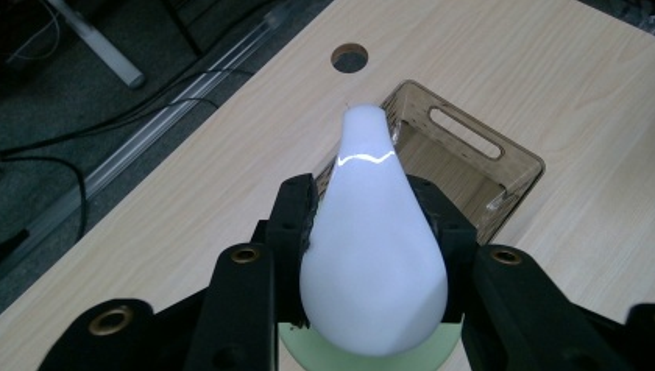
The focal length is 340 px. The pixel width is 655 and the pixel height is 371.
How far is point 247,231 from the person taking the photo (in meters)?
0.388

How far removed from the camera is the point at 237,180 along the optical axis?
1.345ft

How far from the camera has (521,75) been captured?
1.368ft

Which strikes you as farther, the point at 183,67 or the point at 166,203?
the point at 183,67

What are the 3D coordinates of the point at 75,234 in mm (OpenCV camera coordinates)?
(-824, 161, 1093)

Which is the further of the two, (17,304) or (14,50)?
(14,50)

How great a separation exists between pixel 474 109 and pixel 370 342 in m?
0.395

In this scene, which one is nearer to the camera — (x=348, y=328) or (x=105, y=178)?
(x=348, y=328)

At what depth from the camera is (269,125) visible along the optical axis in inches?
16.94

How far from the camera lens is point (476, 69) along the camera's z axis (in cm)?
42.6

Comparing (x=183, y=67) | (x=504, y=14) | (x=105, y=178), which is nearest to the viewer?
(x=504, y=14)

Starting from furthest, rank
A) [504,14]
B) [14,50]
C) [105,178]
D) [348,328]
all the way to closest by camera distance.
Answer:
[14,50] > [105,178] > [504,14] > [348,328]

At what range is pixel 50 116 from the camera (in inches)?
49.51

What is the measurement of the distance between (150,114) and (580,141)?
4.132ft

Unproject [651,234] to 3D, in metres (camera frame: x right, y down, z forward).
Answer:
(0.328, 0.050, 0.343)

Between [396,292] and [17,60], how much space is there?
189.3 cm

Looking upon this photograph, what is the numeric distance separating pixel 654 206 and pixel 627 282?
90mm

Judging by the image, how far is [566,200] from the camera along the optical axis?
0.362m

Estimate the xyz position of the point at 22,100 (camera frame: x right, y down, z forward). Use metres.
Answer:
(-1.179, -0.328, 1.293)

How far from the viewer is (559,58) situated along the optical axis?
421 mm

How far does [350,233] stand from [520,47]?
0.462m

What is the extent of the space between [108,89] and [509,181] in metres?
1.415

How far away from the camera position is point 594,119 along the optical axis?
0.390m
